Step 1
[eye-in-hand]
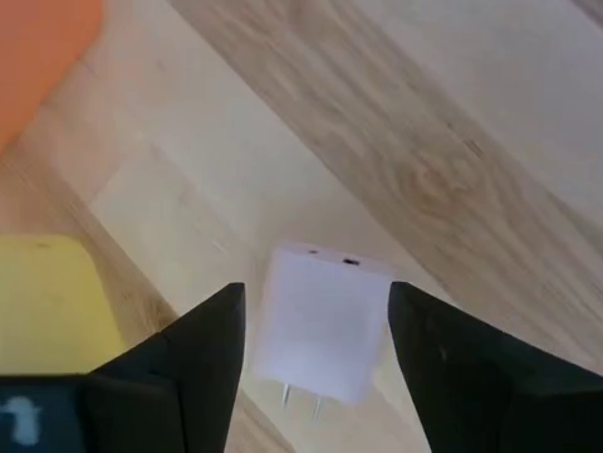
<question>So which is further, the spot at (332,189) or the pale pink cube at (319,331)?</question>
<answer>The spot at (332,189).</answer>
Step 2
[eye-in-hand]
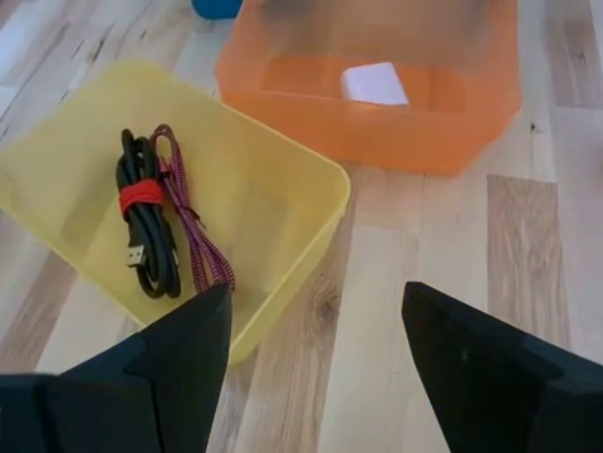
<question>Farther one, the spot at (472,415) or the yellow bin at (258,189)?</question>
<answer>The yellow bin at (258,189).</answer>
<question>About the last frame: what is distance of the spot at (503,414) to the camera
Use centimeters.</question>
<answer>6.8 cm.</answer>
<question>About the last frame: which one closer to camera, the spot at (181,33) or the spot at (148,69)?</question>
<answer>The spot at (148,69).</answer>
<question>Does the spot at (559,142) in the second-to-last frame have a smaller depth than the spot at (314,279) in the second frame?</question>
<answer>Yep.</answer>
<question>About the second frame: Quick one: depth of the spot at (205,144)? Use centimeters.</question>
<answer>29.4 cm.</answer>
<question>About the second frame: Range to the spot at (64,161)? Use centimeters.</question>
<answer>26.8 cm.</answer>
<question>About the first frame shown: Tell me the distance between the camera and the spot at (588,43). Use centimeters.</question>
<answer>13.0 cm.</answer>
